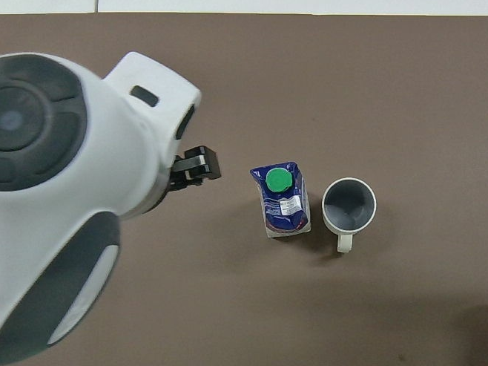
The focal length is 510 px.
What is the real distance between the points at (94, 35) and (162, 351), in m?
0.558
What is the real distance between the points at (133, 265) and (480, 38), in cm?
71.3
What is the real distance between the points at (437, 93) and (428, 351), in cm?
43.9
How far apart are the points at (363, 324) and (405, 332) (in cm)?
7.0
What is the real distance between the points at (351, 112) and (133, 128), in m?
0.622
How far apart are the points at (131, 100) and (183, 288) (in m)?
0.511
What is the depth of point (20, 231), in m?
0.255
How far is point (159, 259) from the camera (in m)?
0.849
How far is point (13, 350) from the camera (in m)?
0.281
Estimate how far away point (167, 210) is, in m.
0.858
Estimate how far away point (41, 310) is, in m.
0.279
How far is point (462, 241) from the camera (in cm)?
85.1
